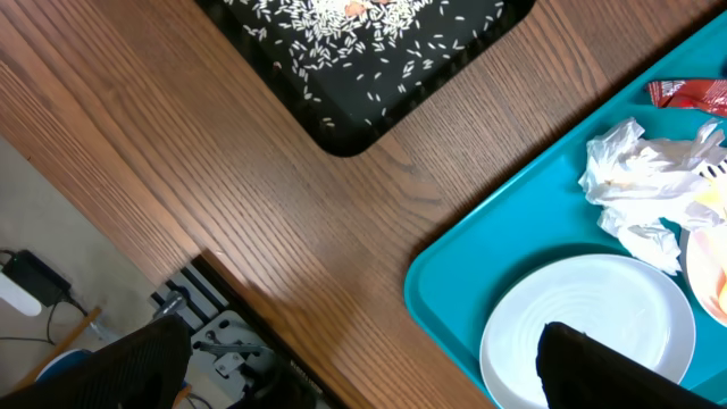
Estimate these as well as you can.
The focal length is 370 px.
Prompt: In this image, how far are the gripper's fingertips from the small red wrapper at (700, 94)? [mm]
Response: 338 millimetres.

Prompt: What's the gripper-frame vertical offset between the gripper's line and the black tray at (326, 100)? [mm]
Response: Up: 17 millimetres.

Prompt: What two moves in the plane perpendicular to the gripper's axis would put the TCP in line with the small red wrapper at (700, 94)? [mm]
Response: Right: 257 millimetres, up: 25 millimetres.

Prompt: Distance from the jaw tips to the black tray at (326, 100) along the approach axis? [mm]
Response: 235 millimetres.

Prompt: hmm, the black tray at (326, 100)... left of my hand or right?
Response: Left.

